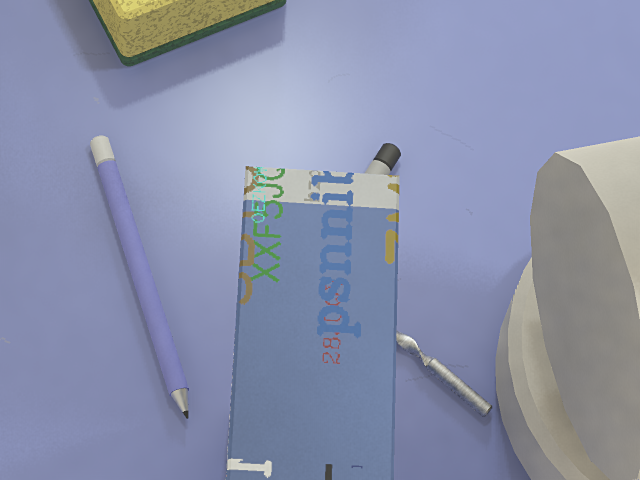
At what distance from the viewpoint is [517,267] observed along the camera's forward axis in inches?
25.51

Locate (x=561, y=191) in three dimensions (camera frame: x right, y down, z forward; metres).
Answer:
(0.073, -0.015, 0.541)

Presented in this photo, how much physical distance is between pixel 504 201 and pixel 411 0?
9.2 centimetres

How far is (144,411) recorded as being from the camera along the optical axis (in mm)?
616

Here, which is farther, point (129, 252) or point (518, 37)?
point (518, 37)

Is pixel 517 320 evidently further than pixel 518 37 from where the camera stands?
No

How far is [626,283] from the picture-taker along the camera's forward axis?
1.633ft

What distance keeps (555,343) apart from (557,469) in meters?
0.042

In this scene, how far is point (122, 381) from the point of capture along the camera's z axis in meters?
0.620

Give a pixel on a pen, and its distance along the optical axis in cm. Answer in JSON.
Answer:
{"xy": [141, 272], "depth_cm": 63.0}

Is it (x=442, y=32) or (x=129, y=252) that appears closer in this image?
(x=129, y=252)

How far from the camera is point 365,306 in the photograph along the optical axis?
43.6 cm

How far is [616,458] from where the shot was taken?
537mm

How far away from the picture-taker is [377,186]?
0.451 meters

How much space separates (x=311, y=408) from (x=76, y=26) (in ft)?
0.968

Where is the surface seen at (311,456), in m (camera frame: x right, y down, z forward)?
(-0.002, 0.051, 0.419)

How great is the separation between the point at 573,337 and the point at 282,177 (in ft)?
0.482

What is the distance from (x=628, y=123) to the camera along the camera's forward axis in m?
0.676
